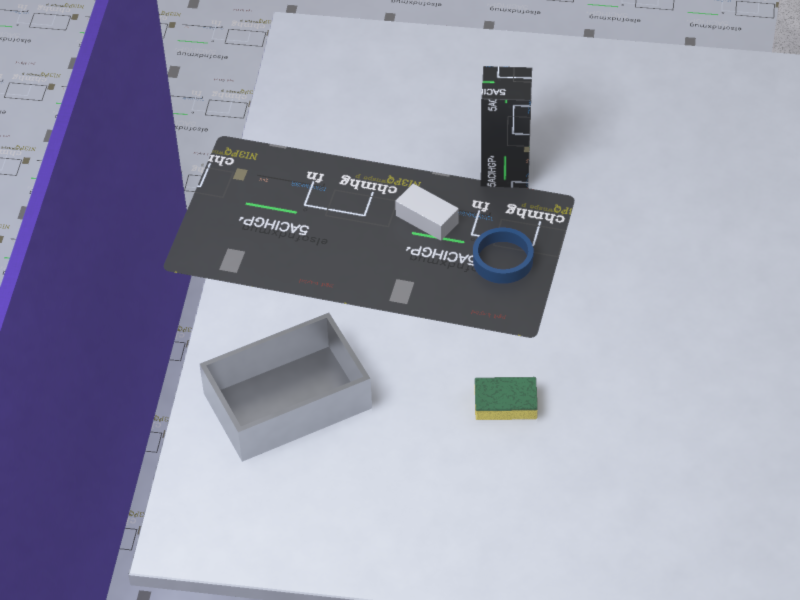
When the box @ (505, 126) and point (180, 344) are compared by distance to the camera, the closer is the box @ (505, 126).
From where the picture was taken, the sponge @ (506, 398) is about 3.2 meters away.
From where the picture was taken, the bin @ (286, 386) is about 3.3 meters away.
